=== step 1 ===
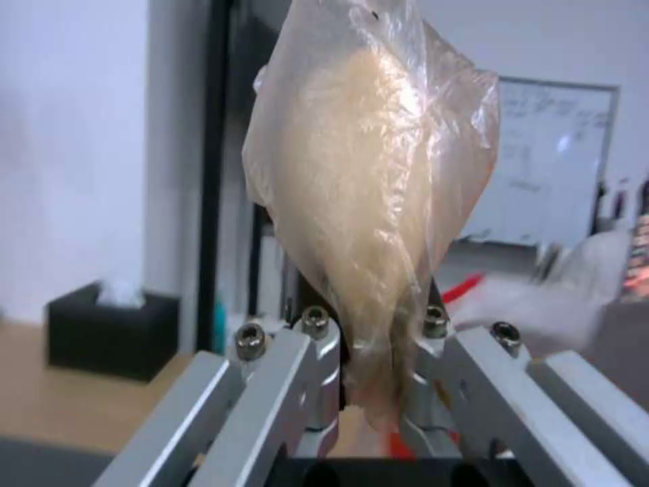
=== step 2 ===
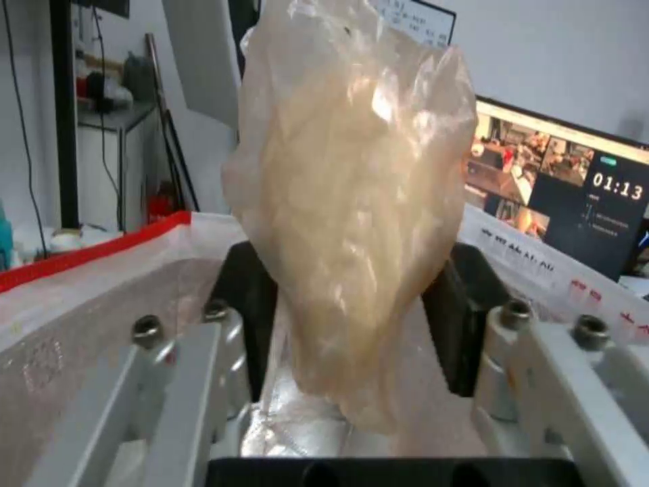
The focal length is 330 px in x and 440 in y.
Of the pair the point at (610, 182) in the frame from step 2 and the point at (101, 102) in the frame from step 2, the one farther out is the point at (101, 102) in the frame from step 2.
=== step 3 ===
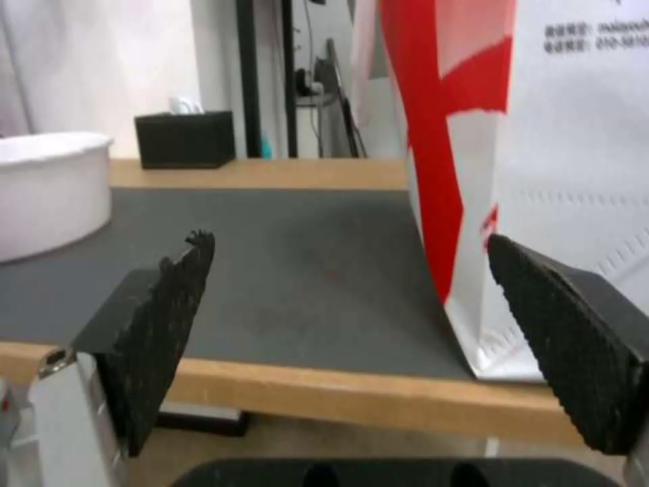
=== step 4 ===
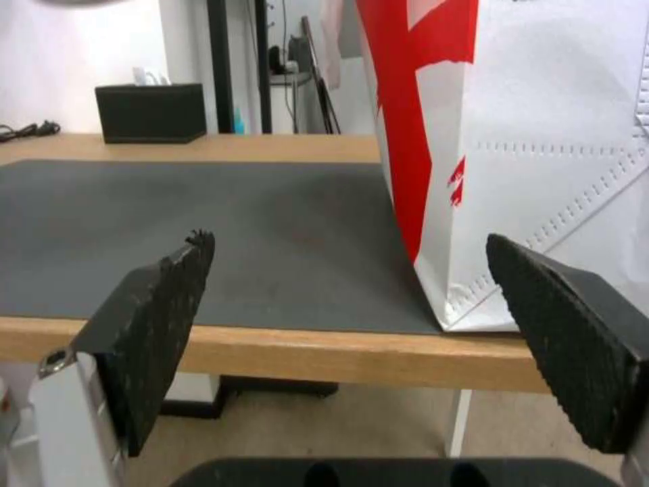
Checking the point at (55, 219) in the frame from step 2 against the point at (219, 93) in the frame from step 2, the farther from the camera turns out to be the point at (219, 93) in the frame from step 2.
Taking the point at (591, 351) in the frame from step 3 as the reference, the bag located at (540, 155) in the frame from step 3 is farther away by 12cm.
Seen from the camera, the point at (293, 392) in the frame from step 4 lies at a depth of 127cm.
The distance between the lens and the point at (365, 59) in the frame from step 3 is 30cm.
